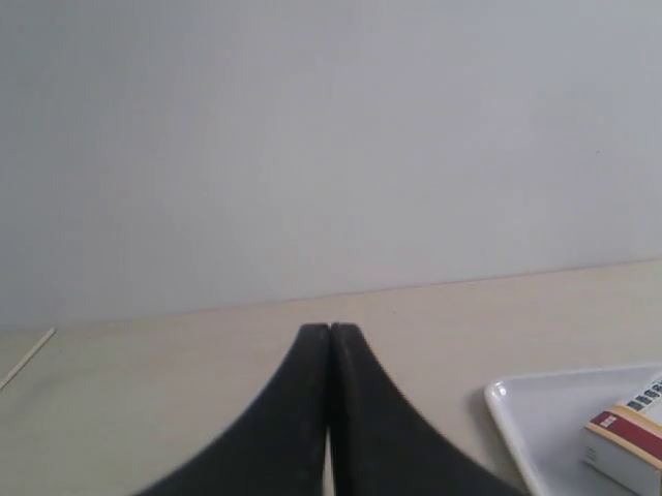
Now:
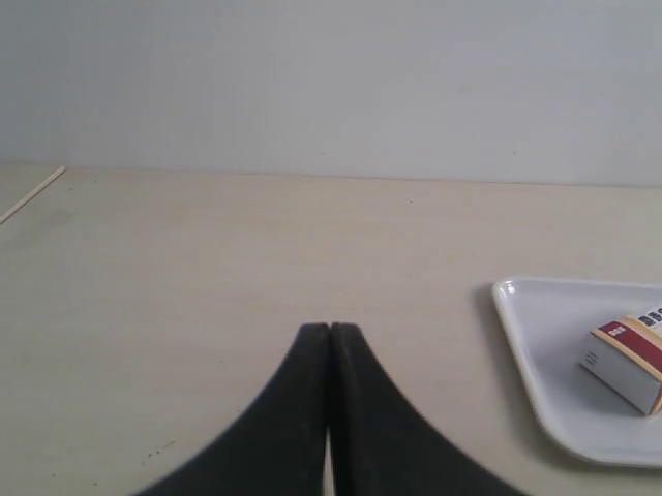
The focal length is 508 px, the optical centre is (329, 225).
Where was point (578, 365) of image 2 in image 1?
[581, 462]
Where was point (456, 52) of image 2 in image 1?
[411, 170]
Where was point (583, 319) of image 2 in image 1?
[579, 412]
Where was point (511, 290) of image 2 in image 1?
[503, 392]
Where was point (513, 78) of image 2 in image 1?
[467, 185]
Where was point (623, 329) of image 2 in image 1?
[614, 418]
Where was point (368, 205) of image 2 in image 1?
[354, 321]
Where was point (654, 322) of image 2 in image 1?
[642, 406]
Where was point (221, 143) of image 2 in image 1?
[206, 281]
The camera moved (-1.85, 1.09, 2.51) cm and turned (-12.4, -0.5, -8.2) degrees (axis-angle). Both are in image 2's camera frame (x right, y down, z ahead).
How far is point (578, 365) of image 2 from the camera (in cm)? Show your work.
Same point in image 1: (581, 462)
Lens distortion: small
Corrected for the turn = (581, 462) rotated by (12.4, 0.5, 8.2) degrees = (540, 370)
Disparity in x = 540 - 578 = -38 px
Pixels from centre = 540 - 329 = 211 px
Depth = (focal length · move right - pixels from centre · move ahead) / disparity = (508 · (-1.85) - 211 · 2.51) / (-38) = (-939.8 - 529.61) / (-38) = -1469.41 / (-38) = 38.7 cm
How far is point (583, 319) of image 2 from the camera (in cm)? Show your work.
Same point in image 1: (579, 412)
Lens distortion: small
Corrected for the turn = (579, 412) rotated by (12.4, 0.5, 8.2) degrees = (549, 327)
Disparity in x = 549 - 583 = -34 px
Pixels from centre = 549 - 329 = 220 px
Depth = (focal length · move right - pixels from centre · move ahead) / disparity = (508 · (-1.85) - 220 · 2.51) / (-34) = (-939.8 - 552.2) / (-34) = -1492 / (-34) = 43.9 cm
